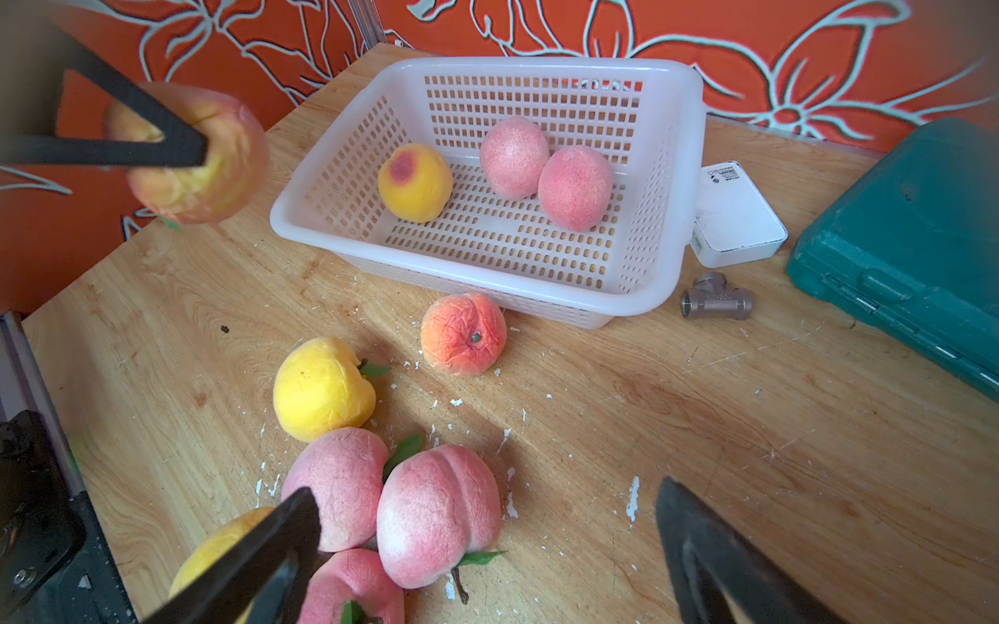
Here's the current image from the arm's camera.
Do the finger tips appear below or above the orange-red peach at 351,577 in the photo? Above
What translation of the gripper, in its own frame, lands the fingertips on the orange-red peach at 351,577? Left: 8.3 cm; down: 14.3 cm; forward: 5.6 cm
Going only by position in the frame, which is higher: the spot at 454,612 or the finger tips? The finger tips
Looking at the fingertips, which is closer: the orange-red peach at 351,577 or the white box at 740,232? The orange-red peach
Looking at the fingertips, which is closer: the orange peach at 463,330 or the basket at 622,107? The orange peach
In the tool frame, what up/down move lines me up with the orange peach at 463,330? Down: 5.1 cm
